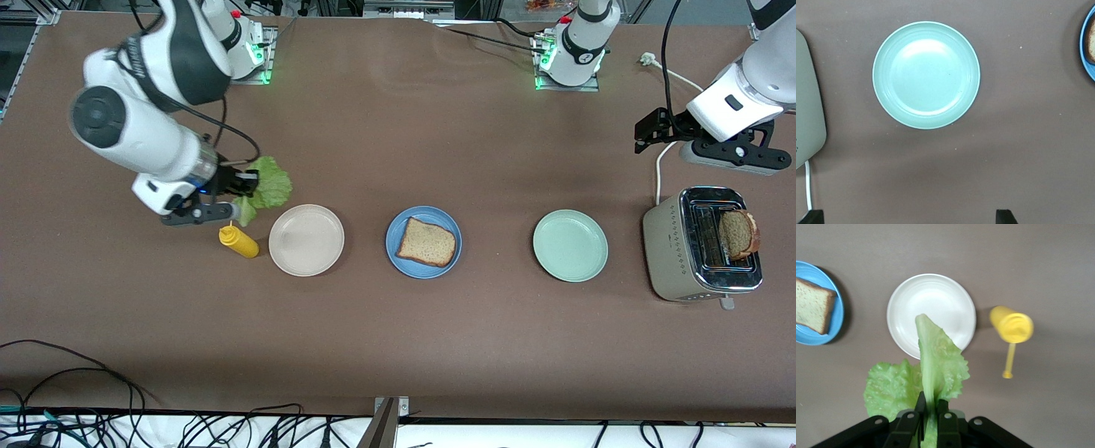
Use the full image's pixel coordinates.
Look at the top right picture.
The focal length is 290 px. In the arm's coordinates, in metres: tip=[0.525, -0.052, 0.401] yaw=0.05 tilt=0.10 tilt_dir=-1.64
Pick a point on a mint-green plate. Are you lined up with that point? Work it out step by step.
Mint-green plate: at (926, 75)
Going straight down, the gripper lands at: (926, 99)
Offset right in the picture ~ 0.001 m
Offset up in the picture ~ 0.046 m
Picture right, in the arm's axes = (cos(yaw), sin(yaw)) = (cos(0.05), sin(0.05)) = (0.999, 0.050)
Picture up, in the arm's axes = (-sin(yaw), cos(yaw)) = (-0.050, 0.999)
Move = offset right * picture right + offset up * picture up = 0.001 * (0.999, 0.050) + 0.046 * (-0.050, 0.999) = (-0.001, 0.046) m
New position = tip + move = (0.525, -0.052) + (-0.001, 0.046) = (0.524, -0.006) m
Length of the move = sqrt((-0.001)**2 + 0.046**2) = 0.046 m
Lined up (within 0.02 m)? 0.046 >= 0.02, so no
